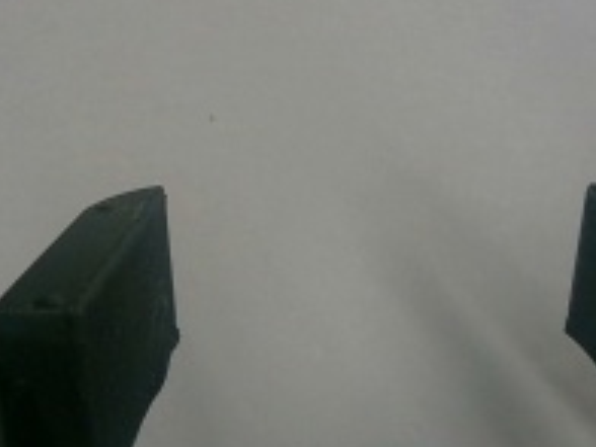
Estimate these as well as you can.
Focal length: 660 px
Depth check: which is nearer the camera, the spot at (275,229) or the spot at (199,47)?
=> the spot at (275,229)
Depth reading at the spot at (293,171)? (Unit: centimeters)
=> about 19 cm
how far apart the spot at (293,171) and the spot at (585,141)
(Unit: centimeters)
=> about 8 cm
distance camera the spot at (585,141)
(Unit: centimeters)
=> about 17 cm
